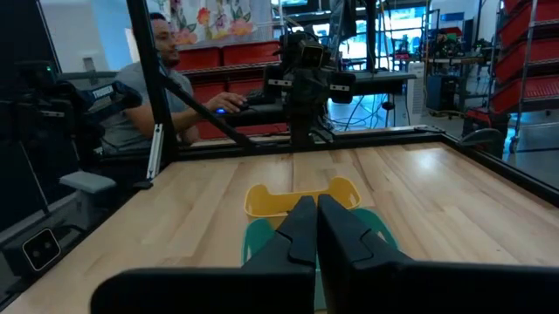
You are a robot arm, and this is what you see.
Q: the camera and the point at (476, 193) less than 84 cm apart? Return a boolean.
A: true
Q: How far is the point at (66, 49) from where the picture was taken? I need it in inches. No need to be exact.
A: The camera is 137 in from the point at (66, 49).
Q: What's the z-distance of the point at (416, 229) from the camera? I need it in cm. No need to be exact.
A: I'd say 40 cm.
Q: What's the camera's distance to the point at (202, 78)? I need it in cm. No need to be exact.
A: Roughly 251 cm.
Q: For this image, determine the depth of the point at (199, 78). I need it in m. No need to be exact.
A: Estimated at 2.50 m.
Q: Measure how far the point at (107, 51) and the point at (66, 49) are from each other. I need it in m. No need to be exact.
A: I get 0.46 m.
